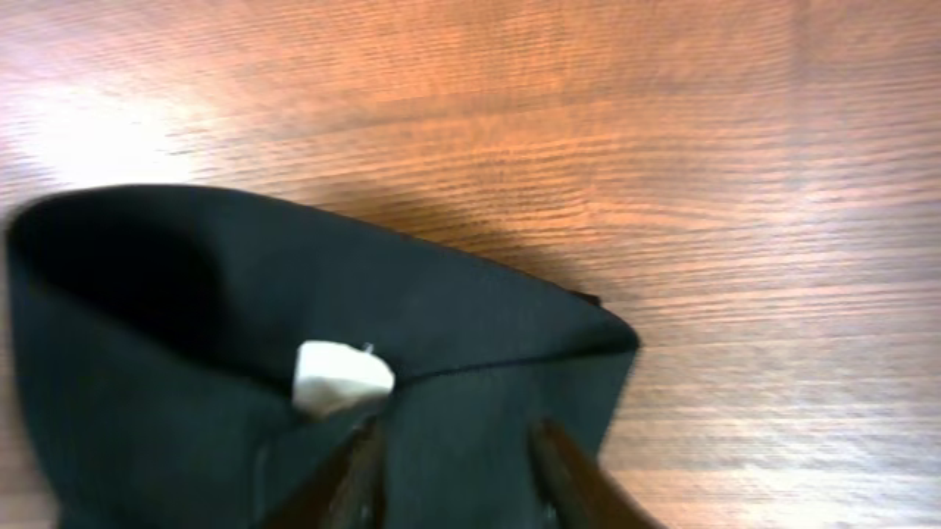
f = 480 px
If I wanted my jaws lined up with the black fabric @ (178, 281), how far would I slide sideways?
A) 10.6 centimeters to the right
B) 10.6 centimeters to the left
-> B)
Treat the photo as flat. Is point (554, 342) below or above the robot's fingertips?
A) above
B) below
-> A)
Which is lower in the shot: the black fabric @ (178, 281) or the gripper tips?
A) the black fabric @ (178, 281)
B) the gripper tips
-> B)
